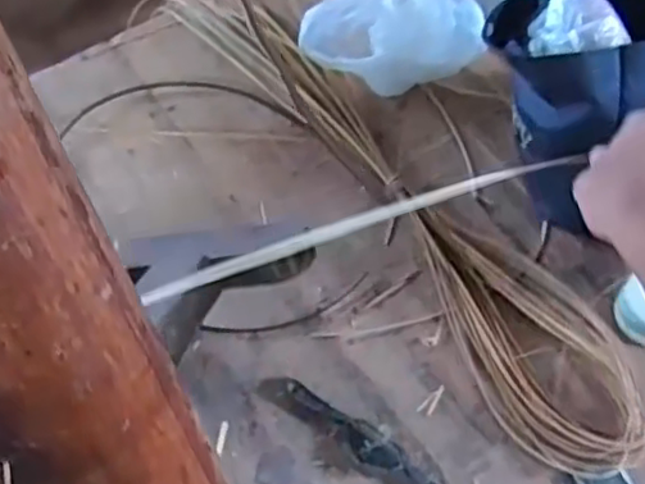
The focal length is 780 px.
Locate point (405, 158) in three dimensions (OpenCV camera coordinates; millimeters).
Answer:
(90, -91, 840)

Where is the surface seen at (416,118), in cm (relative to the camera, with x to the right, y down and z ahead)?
(10.7, -14.1, 88.2)

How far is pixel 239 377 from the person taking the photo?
29.05 inches

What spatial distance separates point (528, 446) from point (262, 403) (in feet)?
0.783

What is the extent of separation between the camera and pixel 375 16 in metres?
0.878

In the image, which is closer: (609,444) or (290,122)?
(609,444)

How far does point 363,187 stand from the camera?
829 millimetres

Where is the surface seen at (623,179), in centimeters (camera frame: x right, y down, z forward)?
(19.8, -4.1, 50.9)

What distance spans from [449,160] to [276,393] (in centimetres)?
31.6

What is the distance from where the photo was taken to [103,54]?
94.1 centimetres

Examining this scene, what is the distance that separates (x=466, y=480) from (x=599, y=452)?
0.375ft

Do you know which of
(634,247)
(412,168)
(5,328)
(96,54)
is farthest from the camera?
(96,54)

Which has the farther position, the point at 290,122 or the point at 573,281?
the point at 290,122

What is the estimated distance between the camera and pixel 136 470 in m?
0.308

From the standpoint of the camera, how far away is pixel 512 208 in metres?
0.819

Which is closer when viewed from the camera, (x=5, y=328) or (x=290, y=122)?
(x=5, y=328)

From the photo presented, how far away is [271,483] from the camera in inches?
26.78

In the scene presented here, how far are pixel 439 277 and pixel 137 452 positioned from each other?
495 millimetres

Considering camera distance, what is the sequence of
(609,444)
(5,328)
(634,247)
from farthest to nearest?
(609,444)
(634,247)
(5,328)

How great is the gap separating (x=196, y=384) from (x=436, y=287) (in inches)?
9.65

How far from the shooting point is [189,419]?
13.02 inches

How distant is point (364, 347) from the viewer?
2.436 ft

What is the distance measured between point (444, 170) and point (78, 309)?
620 mm
